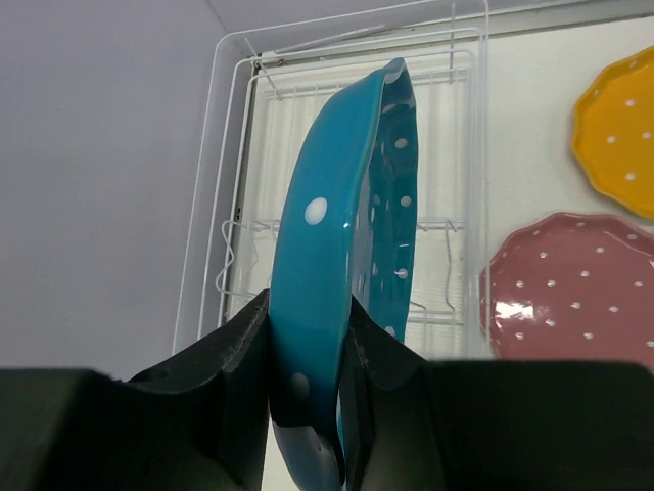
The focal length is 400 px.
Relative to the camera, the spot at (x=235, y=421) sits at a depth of 0.077 m.
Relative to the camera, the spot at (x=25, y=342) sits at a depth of 0.322 m.
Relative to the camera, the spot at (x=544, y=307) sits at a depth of 0.414 m.
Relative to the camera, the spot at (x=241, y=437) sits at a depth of 0.083 m.
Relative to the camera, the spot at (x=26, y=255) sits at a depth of 0.321 m.
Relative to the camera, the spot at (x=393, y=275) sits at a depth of 0.243 m.
